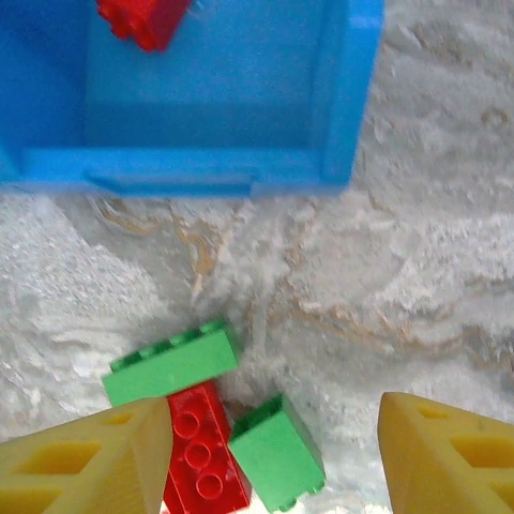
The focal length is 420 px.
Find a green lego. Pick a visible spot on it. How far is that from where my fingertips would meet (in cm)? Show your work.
Where the fingertips would meet: at (276, 415), depth ≈ 9.3 cm
Green lego: at (273, 447), depth ≈ 19.5 cm
Forward = object depth − fingertip depth = 19.5 − 9.3 = 10.2 cm
Right of the fingertips ≈ 0.0 cm
Down from the fingertips ≈ 5.3 cm
Total distance = √(forward² + right² + down²) = √(10.2² + 0.0² + 5.3²) = 11.5 cm
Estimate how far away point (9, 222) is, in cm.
23.4
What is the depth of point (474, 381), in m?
0.225
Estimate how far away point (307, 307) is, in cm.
22.9
